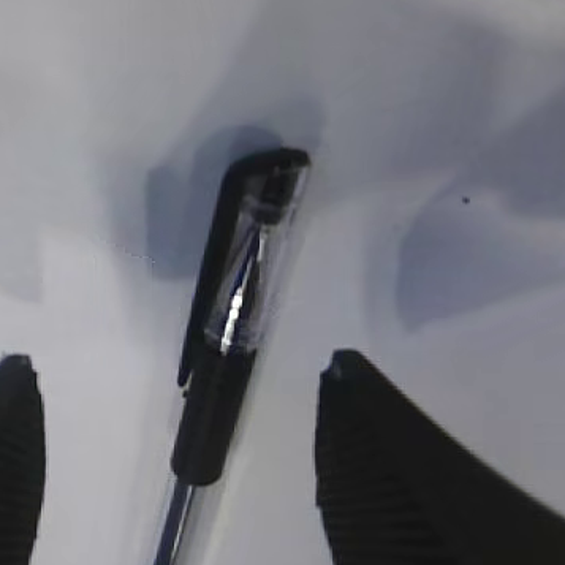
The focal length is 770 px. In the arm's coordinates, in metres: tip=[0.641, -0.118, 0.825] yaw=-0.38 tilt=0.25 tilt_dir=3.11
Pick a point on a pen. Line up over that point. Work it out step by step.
Pen: pixel (265, 182)
Where the gripper would land: (197, 305)
Gap right in the image ≈ 0.010 m
Gap up in the image ≈ 0.026 m
Image right, in the arm's axes = (cos(yaw), sin(yaw)) = (cos(-0.38), sin(-0.38)) = (0.929, -0.371)
Image up, in the arm's axes = (-sin(yaw), cos(yaw)) = (0.371, 0.929)
Move = gap right · image right + gap up · image up = 0.010 · (0.929, -0.371) + 0.026 · (0.371, 0.929) = (0.019, 0.020) m
Goal = tip + move = (0.641, -0.118) + (0.019, 0.020) = (0.660, -0.098) m
Distance to move = √(0.019² + 0.020²) = 0.028 m
Lined up before moving (within 0.02 m)? 0.028 ≥ 0.02, so no
